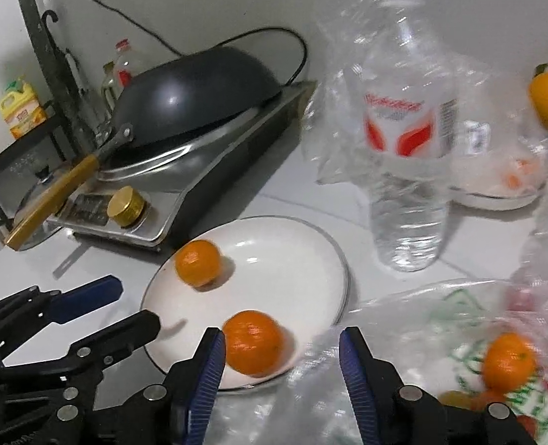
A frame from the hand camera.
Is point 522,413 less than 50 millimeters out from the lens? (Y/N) N
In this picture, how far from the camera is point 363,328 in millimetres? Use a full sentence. Point 363,328 lies at roughly 169 millimeters from the camera.
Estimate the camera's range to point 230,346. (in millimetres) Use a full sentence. The range from the camera to point 230,346 is 186 millimeters.
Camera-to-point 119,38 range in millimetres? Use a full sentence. The range from the camera to point 119,38 is 660 millimeters.
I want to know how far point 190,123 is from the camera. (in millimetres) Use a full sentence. From where the picture was taken, point 190,123 is about 386 millimeters away.
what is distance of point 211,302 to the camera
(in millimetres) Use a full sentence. Relative to the camera, point 211,302 sits at a depth of 263 millimeters.
